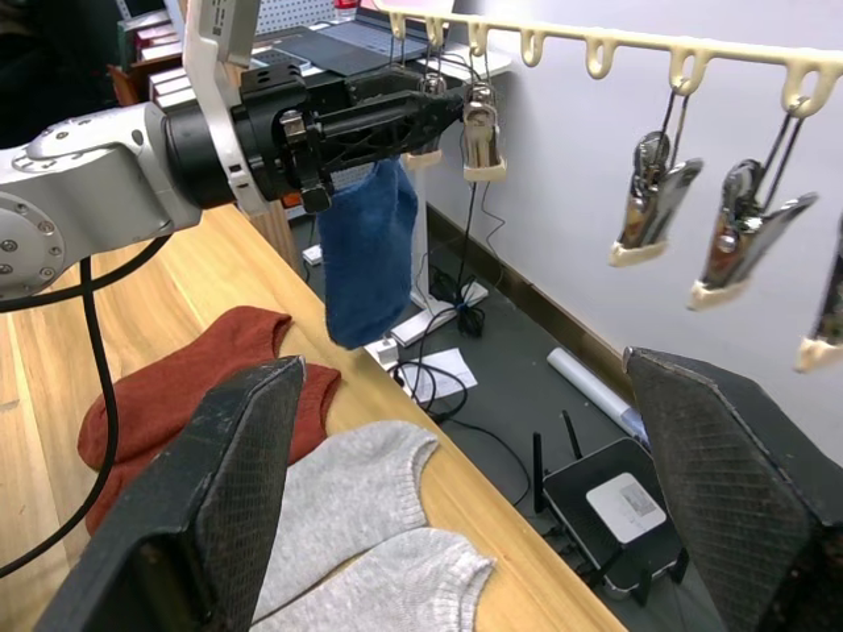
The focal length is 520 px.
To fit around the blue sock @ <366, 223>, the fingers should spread 6.6 cm.
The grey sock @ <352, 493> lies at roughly 32.7 cm from the camera.
